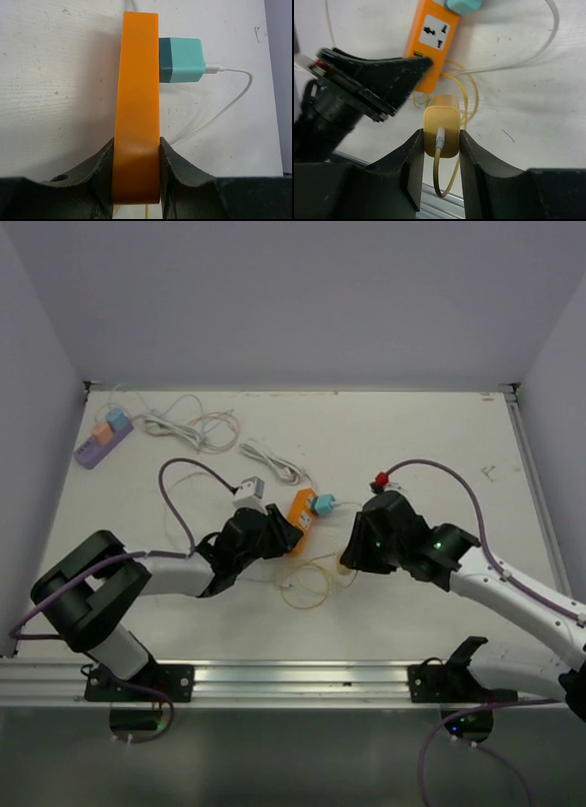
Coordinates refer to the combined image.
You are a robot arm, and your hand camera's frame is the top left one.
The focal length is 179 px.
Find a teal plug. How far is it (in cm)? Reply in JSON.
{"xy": [180, 60], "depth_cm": 17.0}
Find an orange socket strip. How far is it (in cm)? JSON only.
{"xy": [139, 68], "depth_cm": 13.9}
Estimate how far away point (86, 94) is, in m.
0.170
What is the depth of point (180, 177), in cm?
6.9
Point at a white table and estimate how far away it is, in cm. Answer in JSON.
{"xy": [54, 82], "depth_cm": 15.3}
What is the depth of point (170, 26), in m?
0.253
